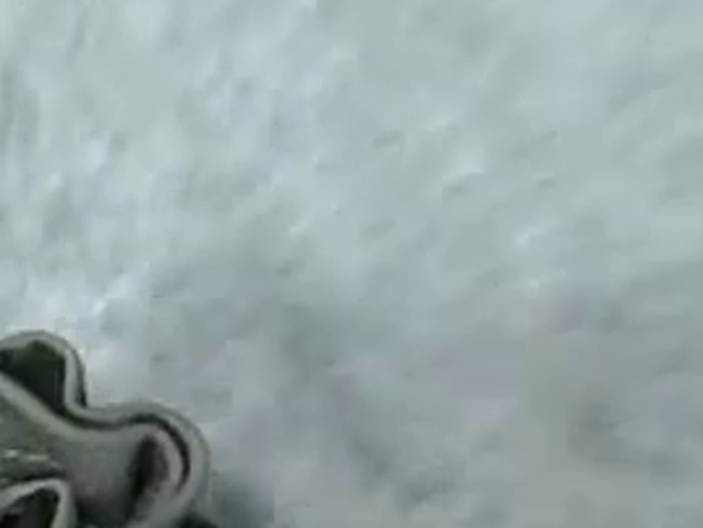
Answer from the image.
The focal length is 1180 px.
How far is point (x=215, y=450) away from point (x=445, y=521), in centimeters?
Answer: 2.9cm
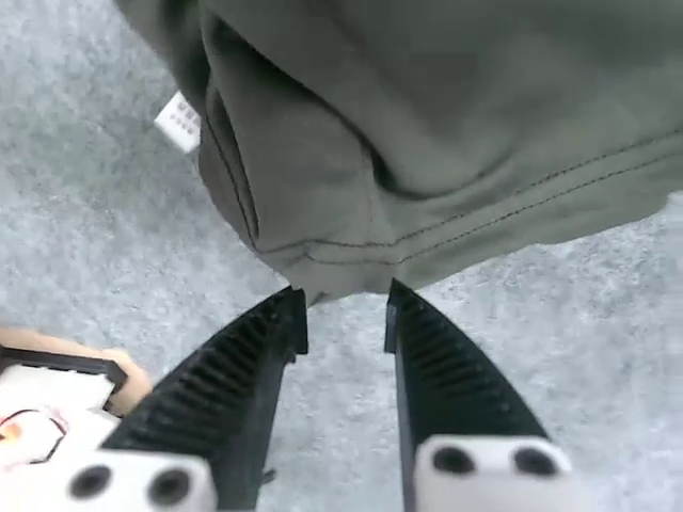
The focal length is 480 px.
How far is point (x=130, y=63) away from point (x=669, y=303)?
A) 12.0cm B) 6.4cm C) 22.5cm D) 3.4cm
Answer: C) 22.5cm
